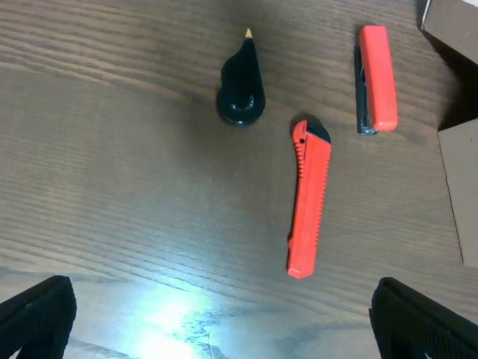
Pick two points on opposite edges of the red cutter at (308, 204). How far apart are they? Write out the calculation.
Real span ≈ 14.9 cm
Edges: (306, 276), (312, 118)
Span in the image = √((312 − 306)² + (276 − 118)²) = 158 px
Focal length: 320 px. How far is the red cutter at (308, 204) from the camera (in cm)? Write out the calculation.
Depth = focal length × real span ÷ span in the image = 320 × 14.9 ÷ 158 = 30.2 cm
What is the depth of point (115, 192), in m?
0.311
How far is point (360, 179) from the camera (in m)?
0.321
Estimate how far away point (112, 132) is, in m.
0.316
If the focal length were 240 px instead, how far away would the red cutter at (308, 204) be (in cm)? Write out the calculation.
Depth = focal length × real span ÷ span in the image = 240 × 14.9 ÷ 158 = 22.6 cm
